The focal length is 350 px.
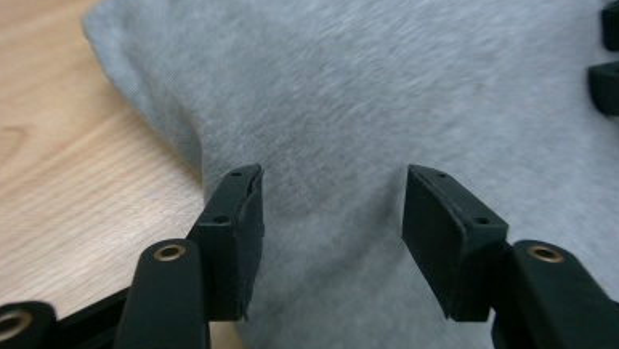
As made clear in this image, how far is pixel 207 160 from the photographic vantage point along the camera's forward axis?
0.336 ft

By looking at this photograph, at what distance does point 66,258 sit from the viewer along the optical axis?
0.11 m

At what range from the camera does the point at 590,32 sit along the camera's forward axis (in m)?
0.17

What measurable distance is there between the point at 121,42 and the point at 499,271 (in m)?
0.13

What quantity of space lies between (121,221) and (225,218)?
0.06m

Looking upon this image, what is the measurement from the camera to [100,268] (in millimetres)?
109

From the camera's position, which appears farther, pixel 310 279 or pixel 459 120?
pixel 459 120

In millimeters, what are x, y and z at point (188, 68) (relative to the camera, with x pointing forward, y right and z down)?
(117, -41, -36)

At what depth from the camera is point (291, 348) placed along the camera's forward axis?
8.8 centimetres

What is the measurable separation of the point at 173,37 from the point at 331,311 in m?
0.10

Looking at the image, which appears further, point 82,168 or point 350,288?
point 82,168

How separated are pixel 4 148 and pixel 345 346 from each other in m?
0.13

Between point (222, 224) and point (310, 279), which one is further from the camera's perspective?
point (310, 279)

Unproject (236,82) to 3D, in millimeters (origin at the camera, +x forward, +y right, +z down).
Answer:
(119, -25, -32)

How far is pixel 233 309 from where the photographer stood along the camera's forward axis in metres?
0.07

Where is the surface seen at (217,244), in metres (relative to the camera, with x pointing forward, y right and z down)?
(0.070, -0.019, 0.014)

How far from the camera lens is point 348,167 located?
0.365 feet

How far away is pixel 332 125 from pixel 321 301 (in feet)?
0.18

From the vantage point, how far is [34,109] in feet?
0.42

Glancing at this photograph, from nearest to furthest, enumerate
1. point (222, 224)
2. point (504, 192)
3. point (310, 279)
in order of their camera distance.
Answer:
point (222, 224) → point (310, 279) → point (504, 192)

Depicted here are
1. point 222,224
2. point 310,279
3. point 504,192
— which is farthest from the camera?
point 504,192

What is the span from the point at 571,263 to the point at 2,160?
6.58 inches

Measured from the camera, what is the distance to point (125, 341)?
1.86 inches
